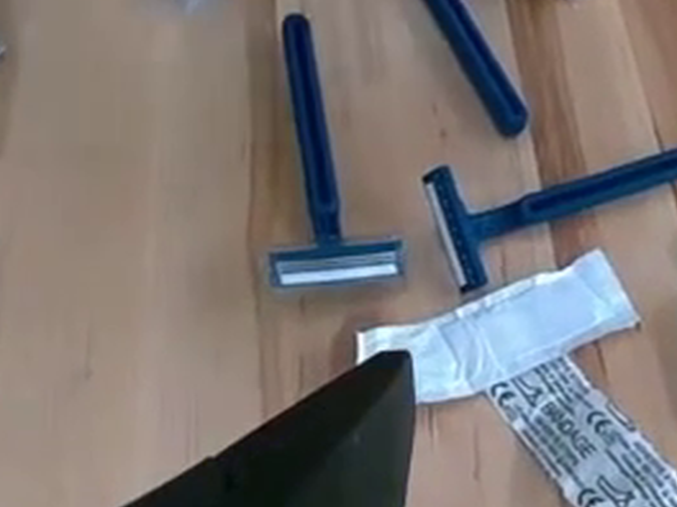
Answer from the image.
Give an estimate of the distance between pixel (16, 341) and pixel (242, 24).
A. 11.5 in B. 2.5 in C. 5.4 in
C.

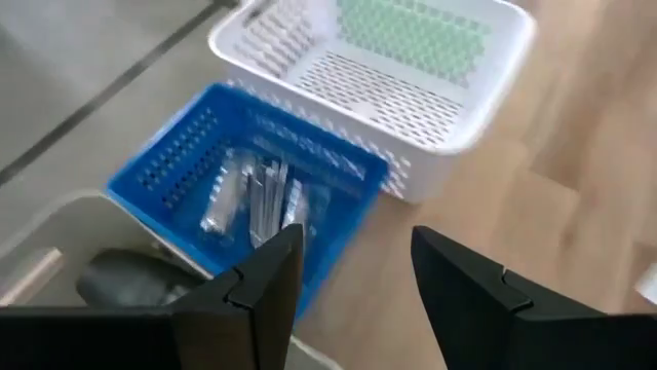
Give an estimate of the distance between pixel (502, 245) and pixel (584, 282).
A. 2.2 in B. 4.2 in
A.

